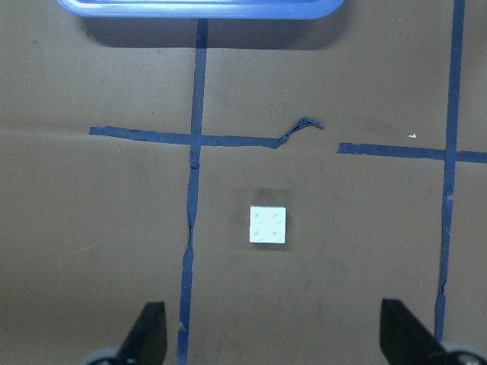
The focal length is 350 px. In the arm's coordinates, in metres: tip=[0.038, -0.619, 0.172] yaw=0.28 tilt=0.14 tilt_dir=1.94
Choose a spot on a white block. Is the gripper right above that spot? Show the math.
White block: at (268, 220)
Spot straight below the gripper: (261, 252)
Error right in the picture: about 0.006 m
Error up in the picture: about 0.033 m
Picture right, in the arm's axes = (cos(yaw), sin(yaw)) = (cos(0.28), sin(0.28)) = (0.961, 0.276)
Picture up, in the arm's axes = (-sin(yaw), cos(yaw)) = (-0.276, 0.961)
Move = error right * picture right + error up * picture up = 0.006 * (0.961, 0.276) + 0.033 * (-0.276, 0.961) = (-0.003, 0.033) m
Goal = tip + move = (0.038, -0.619) + (-0.003, 0.033) = (0.035, -0.586) m
Length of the move = sqrt((-0.003)^2 + 0.033^2) = 0.033 m
Lined up (within 0.02 m)? 0.033 >= 0.02, so no
